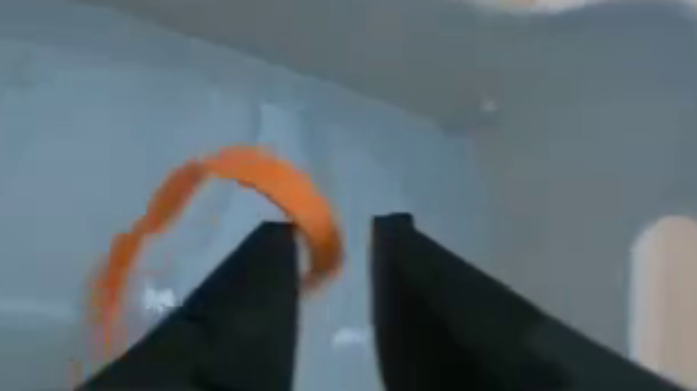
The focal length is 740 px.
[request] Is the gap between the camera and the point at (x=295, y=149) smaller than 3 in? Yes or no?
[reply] No.
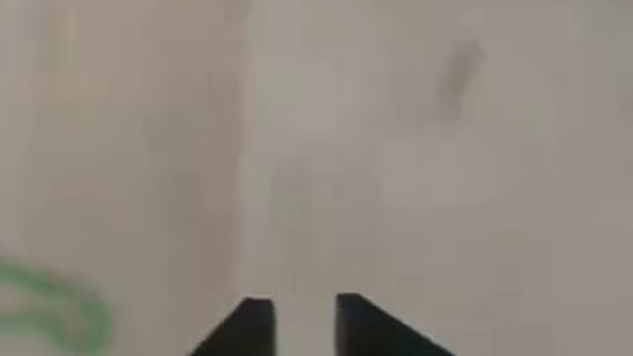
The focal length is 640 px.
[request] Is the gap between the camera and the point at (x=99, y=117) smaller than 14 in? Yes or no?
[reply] Yes.
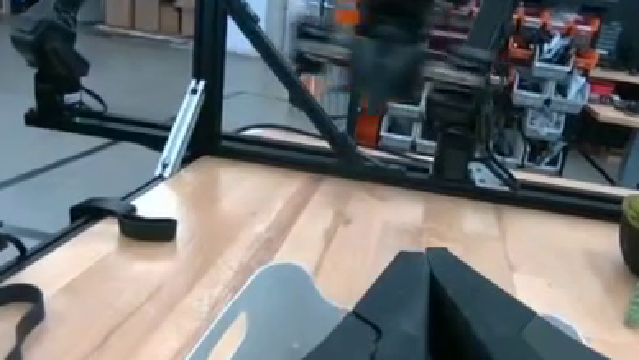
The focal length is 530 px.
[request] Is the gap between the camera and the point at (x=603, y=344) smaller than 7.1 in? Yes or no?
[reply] No.
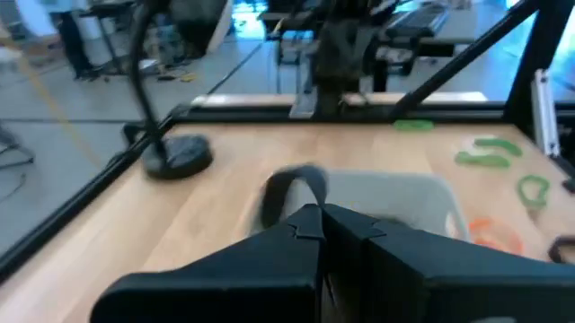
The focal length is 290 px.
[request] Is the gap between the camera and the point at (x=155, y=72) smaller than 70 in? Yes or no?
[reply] No.
